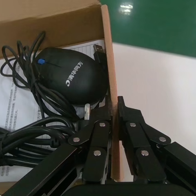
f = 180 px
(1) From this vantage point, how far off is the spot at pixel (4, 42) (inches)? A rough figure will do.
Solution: 10 in
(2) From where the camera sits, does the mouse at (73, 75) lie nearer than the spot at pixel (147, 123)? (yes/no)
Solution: Yes
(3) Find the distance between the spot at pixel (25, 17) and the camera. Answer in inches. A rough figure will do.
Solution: 8 in
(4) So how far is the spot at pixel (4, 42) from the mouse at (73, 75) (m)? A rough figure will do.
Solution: 0.13 m
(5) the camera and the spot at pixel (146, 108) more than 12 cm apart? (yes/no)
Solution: Yes
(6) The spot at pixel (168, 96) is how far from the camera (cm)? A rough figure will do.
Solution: 28 cm
